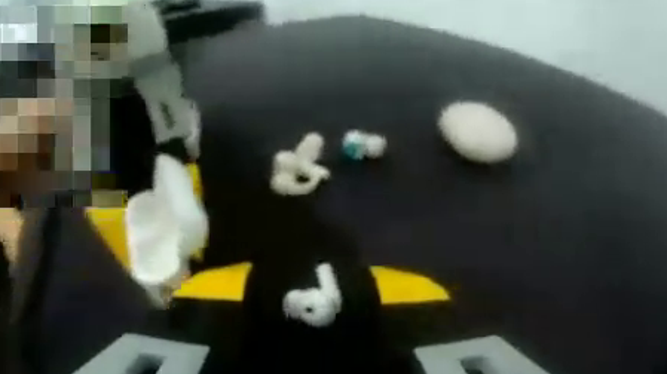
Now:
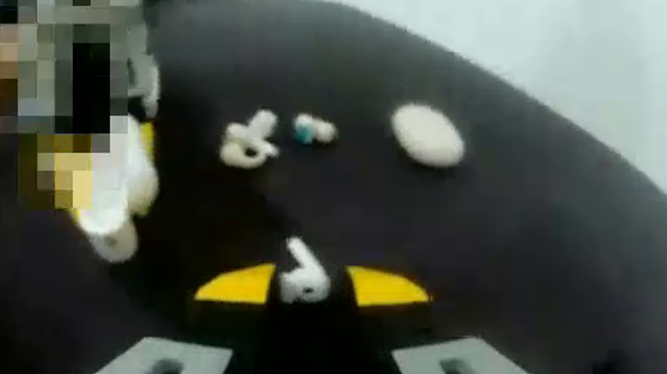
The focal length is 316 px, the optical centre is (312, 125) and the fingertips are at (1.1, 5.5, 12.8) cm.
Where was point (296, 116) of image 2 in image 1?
[344, 135]
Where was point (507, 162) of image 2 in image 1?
[564, 147]
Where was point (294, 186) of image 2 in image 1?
[350, 206]
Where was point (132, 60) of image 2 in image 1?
[167, 103]
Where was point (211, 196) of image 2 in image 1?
[266, 228]
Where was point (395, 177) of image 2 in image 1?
[450, 180]
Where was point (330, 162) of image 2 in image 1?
[383, 176]
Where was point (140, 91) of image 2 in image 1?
[179, 133]
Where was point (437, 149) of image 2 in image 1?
[489, 144]
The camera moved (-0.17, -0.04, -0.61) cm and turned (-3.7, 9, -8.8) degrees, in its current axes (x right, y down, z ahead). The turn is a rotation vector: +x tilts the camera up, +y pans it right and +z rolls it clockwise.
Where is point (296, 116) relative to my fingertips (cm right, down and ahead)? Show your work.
In image 1: (344, 135)
Lens distortion: small
With the camera's turn undone = (344, 135) rotated by (3.7, -9, 8.8) degrees = (294, 116)
Parallax in x = 294 - 296 = -2 px, too small to triangulate
Estimated depth ≈ 24.9 cm
Right of the camera = (x - centre x) · depth / focal length = (296 - 312) · 24.9 / 316 = -1.3 cm
Down from the camera = (y - centre y) · depth / focal length = (116 - 125) · 24.9 / 316 = -0.7 cm
Offset = (right, down, depth) - fingertips = (-1.3, -0.7, 24.9) - (1.1, 5.5, 12.8) = (-2.4, -6.2, 12.1) cm
Between the fingers? no
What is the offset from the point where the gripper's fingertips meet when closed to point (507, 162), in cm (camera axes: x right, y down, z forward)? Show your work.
In image 1: (564, 147)
Lens distortion: too large to triangulate
Estimated depth ≈ 24.2 cm
Right of the camera ≈ 17.4 cm
Down from the camera ≈ 3.3 cm
Offset = (right, down, depth) - fingertips = (17.4, 3.3, 24.2) - (1.1, 5.5, 12.8) = (16.3, -2.2, 11.4) cm
Between the fingers? no
